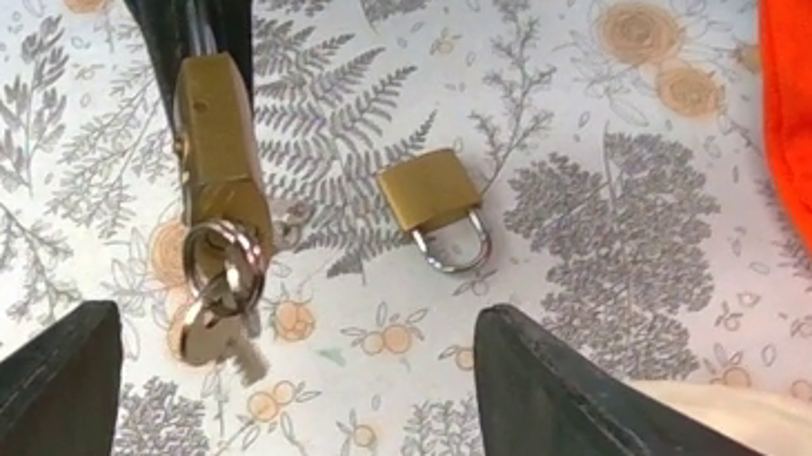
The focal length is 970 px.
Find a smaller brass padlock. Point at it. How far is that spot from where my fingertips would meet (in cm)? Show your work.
Where the fingertips would meet: at (297, 327), depth ≈ 14.9 cm
Smaller brass padlock: at (428, 187), depth ≈ 41.8 cm
Forward = object depth - fingertip depth = 41.8 - 14.9 = 26.9 cm
Right of the fingertips ≈ 5.5 cm
Down from the fingertips ≈ -2.7 cm
Distance = sqrt(forward^2 + right^2 + down^2) = sqrt(26.9^2 + 5.5^2 + (-2.7)^2) = 27.6 cm
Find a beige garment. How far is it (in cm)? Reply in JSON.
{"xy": [781, 425], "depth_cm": 29.6}
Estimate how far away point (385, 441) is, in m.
0.374
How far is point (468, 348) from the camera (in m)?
0.390
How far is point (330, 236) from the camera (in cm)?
42.4
